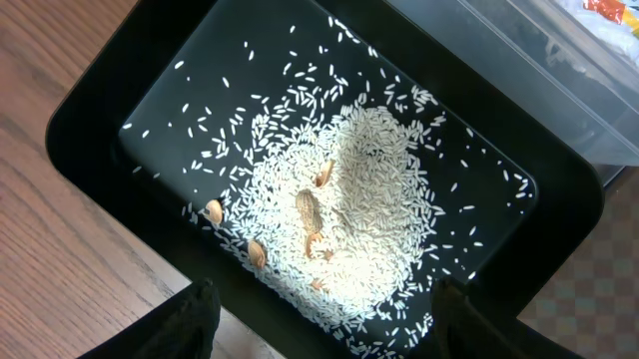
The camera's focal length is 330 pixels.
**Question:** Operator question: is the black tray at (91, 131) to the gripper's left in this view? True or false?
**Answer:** true

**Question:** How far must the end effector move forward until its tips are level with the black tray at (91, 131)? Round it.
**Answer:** 0.12 m

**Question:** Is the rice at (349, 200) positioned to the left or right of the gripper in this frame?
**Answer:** right

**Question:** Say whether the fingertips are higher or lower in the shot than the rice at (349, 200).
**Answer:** lower

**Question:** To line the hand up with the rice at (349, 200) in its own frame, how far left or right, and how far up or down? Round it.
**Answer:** 0.02 m right, 0.03 m down

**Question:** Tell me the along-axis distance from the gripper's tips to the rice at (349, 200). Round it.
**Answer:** 0.11 m

